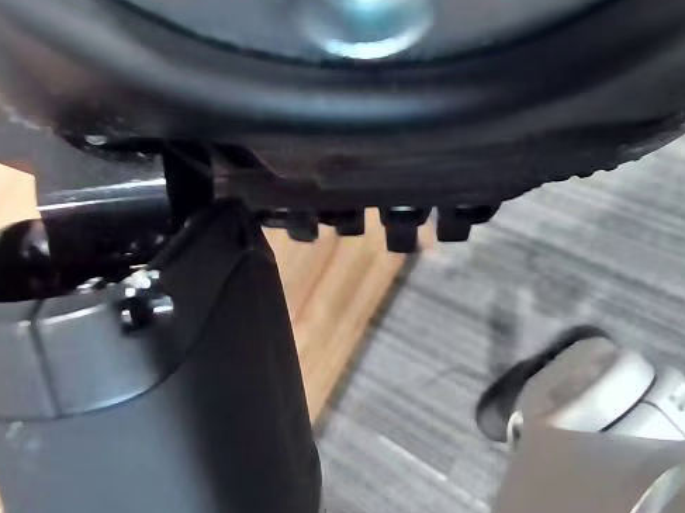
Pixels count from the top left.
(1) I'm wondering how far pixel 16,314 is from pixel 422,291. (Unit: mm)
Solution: 617
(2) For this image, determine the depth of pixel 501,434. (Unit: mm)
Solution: 568
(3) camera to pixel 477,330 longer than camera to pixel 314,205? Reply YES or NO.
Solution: YES
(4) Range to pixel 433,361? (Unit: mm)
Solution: 615
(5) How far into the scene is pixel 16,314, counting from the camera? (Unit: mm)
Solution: 46
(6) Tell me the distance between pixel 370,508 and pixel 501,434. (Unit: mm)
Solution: 208
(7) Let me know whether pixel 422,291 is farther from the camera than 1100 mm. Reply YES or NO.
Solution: NO
